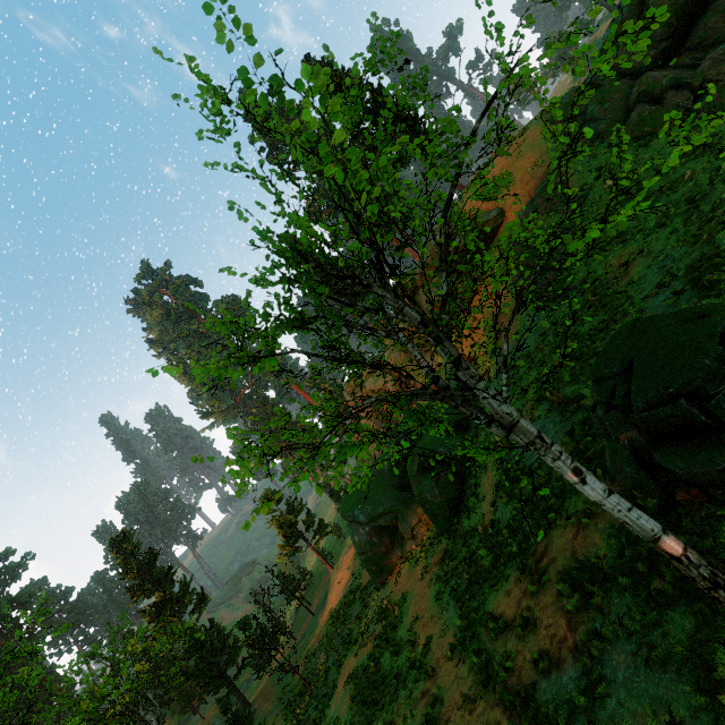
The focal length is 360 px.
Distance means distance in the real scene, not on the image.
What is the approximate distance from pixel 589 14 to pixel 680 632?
8.74 m

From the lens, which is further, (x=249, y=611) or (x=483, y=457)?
(x=249, y=611)

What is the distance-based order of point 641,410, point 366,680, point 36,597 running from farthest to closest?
point 36,597 > point 366,680 > point 641,410

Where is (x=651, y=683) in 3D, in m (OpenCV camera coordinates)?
(4.67, 5.18, 5.84)

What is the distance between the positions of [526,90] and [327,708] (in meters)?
91.1

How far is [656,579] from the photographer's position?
20.9 feet

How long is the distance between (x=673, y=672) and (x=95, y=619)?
345ft

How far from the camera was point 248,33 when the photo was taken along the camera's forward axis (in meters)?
3.22

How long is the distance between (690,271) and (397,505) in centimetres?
1770

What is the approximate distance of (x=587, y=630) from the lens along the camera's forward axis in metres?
7.37

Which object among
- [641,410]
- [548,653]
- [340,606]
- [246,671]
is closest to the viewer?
[641,410]

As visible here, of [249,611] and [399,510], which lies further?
[249,611]

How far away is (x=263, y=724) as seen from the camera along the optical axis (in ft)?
88.9

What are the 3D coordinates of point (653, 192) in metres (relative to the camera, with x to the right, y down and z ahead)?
(11.18, -6.56, 13.95)

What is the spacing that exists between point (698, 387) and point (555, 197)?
14482mm

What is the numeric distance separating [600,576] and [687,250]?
1051 centimetres

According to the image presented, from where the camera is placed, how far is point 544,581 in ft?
30.4

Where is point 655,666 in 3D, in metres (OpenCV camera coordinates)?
(4.78, 4.97, 5.92)

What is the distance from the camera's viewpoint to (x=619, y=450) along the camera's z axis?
7395 mm

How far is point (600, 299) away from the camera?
1415 cm

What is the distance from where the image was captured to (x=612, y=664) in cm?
661

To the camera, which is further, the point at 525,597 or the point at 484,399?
the point at 525,597

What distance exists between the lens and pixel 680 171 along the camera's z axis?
13352mm
